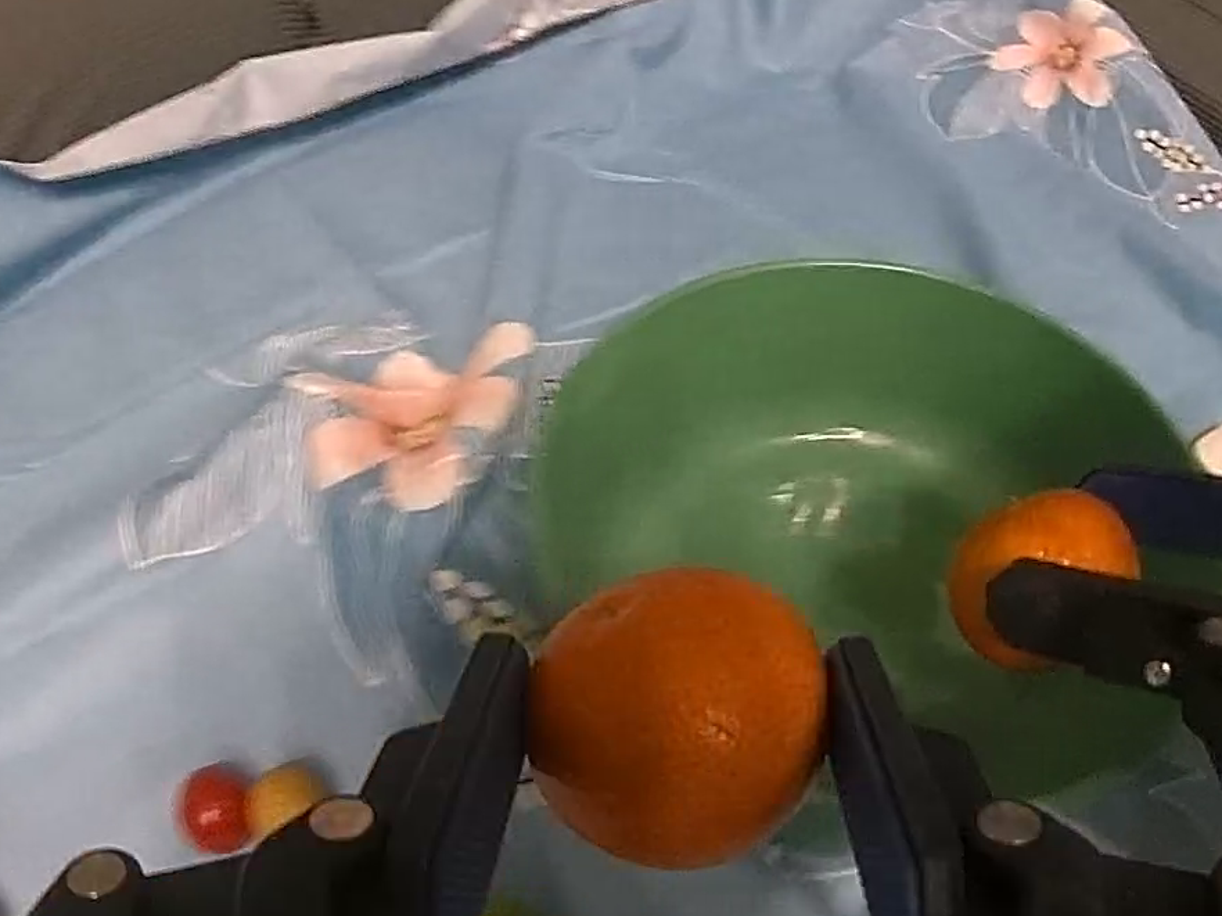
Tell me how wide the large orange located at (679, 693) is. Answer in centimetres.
Measured across, the large orange located at (679, 693) comes to 3.8 centimetres.

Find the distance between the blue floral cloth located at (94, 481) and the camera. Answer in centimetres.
The camera is separated from the blue floral cloth located at (94, 481) by 29.6 centimetres.

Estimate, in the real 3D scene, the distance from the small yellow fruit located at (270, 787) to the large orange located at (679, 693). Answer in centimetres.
Measured in 3D, the distance from the small yellow fruit located at (270, 787) to the large orange located at (679, 693) is 17.8 centimetres.

